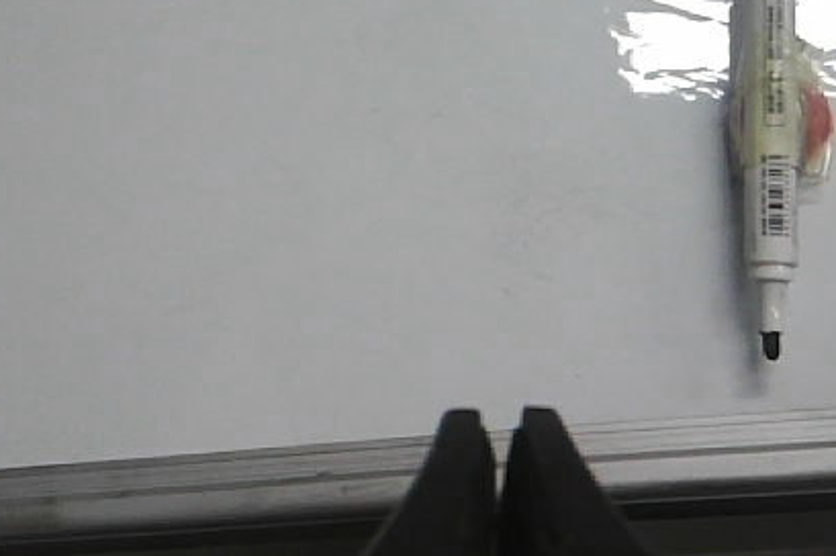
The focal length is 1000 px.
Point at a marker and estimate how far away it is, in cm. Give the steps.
Position in the image: (767, 86)
Opposite edges: (734, 132), (804, 132)
Apparent size = 804 - 734 = 70 px
True size ~ 2.0 cm
Depth = focal length * true size / apparent size = 1000 * 2.0 / 70 = 28.6 cm
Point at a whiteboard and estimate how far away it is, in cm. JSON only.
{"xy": [281, 76], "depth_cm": 33.6}
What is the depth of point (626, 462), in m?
0.286
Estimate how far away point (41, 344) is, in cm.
31.2
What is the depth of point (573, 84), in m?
0.328
